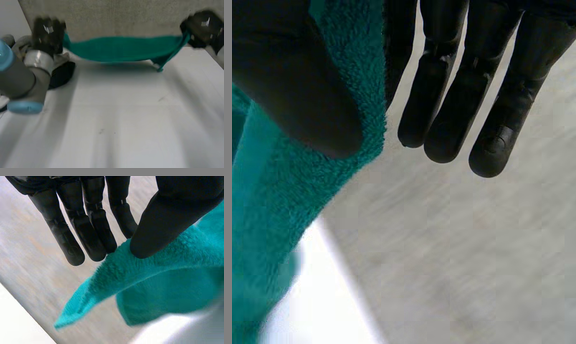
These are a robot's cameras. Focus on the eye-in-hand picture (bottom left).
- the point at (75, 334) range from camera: 588 mm.
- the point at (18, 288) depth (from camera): 595 mm.
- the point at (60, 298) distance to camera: 597 mm.
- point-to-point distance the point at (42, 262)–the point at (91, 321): 339 mm.
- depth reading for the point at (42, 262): 606 mm.
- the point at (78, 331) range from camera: 589 mm.
